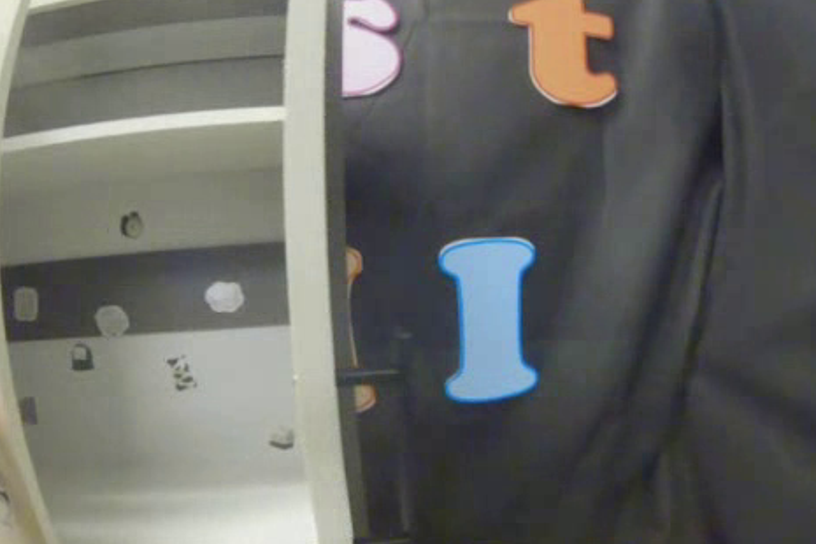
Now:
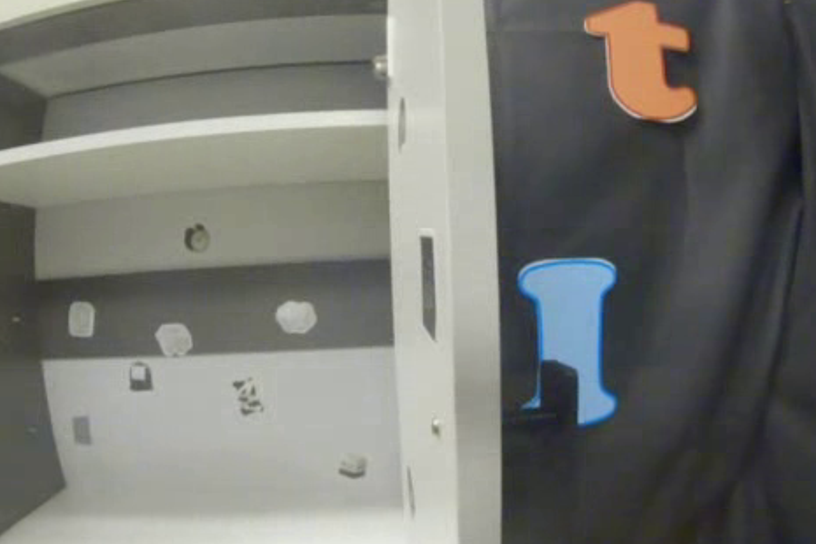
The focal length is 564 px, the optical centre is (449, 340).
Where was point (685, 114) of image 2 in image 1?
[605, 99]
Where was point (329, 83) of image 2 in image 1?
[247, 80]
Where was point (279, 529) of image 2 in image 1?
[212, 499]
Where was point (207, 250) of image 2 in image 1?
[141, 236]
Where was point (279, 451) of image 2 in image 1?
[212, 426]
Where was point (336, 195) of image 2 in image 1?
[259, 182]
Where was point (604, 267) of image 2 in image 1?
[523, 246]
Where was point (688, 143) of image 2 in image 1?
[608, 127]
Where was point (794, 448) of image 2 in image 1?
[716, 421]
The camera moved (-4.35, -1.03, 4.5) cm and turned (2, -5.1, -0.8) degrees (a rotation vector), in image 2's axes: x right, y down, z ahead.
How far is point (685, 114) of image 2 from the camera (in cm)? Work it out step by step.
Match in image 1: (605, 99)
Lens distortion: too large to triangulate
Estimated depth ≈ 90.2 cm
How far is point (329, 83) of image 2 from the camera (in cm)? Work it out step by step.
Match in image 1: (247, 80)
Lens distortion: too large to triangulate
Estimated depth ≈ 67.9 cm
